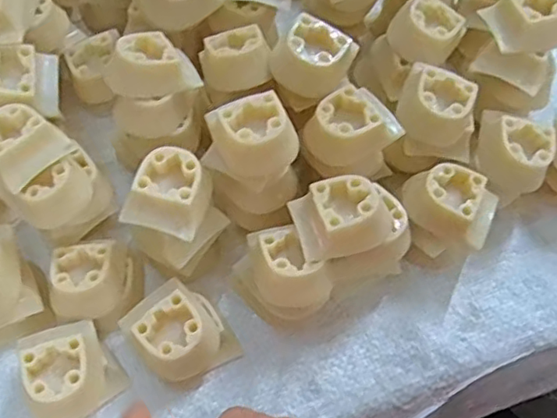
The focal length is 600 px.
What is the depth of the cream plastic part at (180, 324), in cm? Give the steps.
Endpoints: (150, 294), (209, 371)
Real size ≈ 4.9 cm
Apparent size = √((209 - 150)² + (371 - 294)²) = 97 px
Distance = focal length · real size / apparent size = 600 · 4.9 / 97 = 30.3 cm
